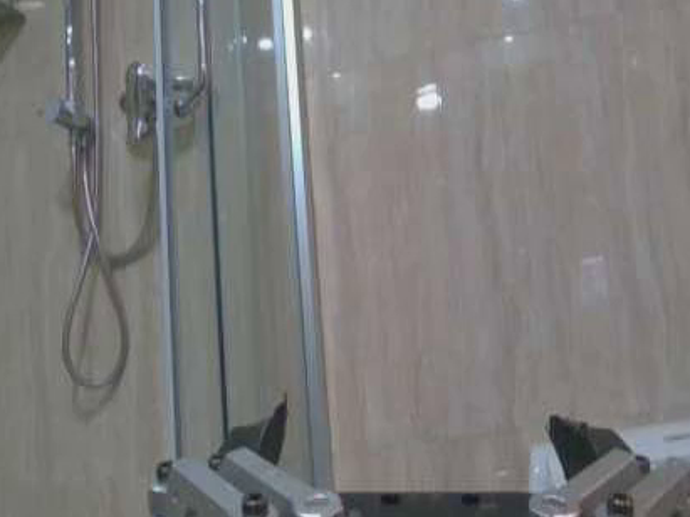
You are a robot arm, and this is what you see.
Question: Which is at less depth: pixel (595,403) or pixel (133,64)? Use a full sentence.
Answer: When pixel (595,403) and pixel (133,64) are compared by distance to the camera, the closer is pixel (595,403).

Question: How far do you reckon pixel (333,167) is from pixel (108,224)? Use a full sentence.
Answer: A string stretched from pixel (333,167) to pixel (108,224) would measure 49.1 cm.

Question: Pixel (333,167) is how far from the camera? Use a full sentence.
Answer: The camera is separated from pixel (333,167) by 117.3 cm.

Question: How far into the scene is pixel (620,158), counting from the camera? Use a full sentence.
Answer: Pixel (620,158) has a depth from the camera of 103.8 cm.

